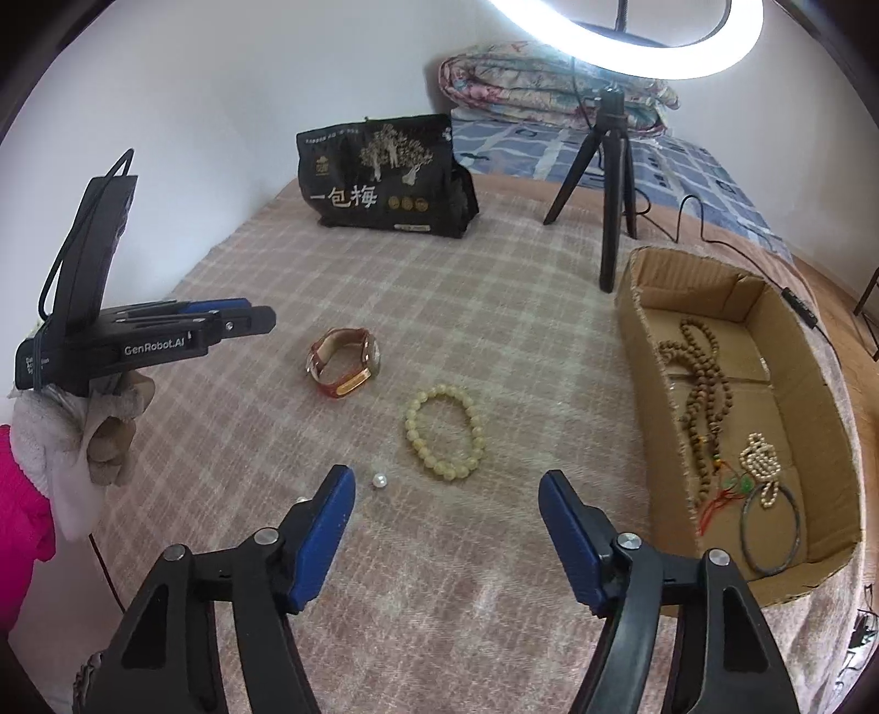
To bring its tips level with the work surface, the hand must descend 7.3 centimetres.
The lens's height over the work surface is 19.9 centimetres.
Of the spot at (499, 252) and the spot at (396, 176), the spot at (499, 252) is lower.
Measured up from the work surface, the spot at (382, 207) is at 3.2 centimetres.
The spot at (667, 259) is 5.6 centimetres above the work surface.
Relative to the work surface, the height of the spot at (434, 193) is 5.4 centimetres.
